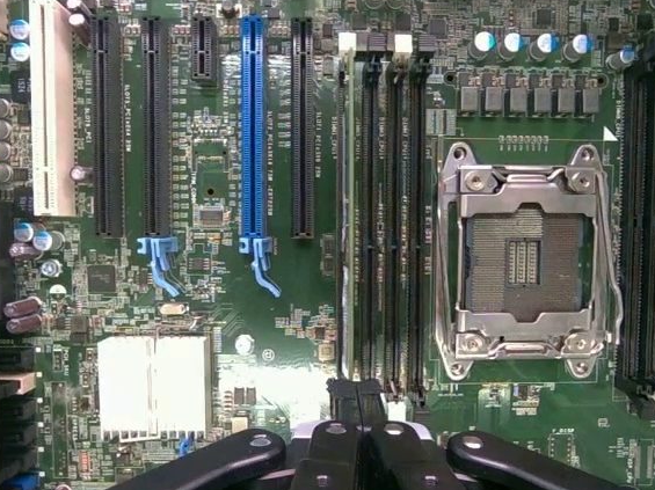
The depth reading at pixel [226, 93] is 20 cm.
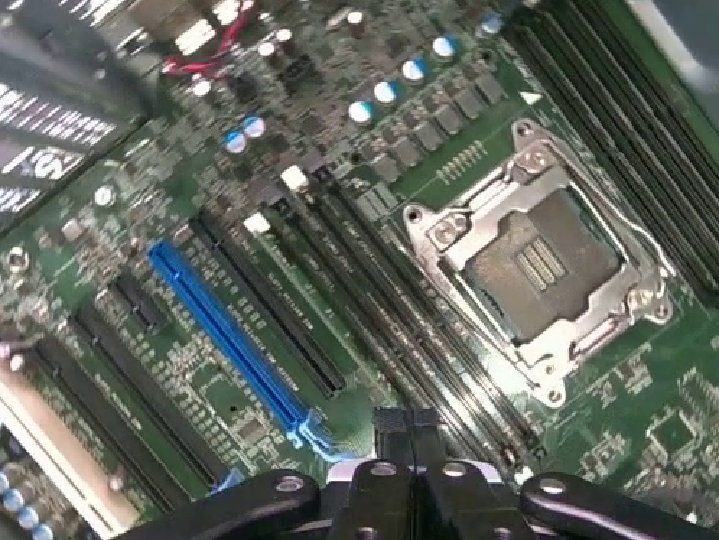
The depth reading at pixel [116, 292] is 22 cm.
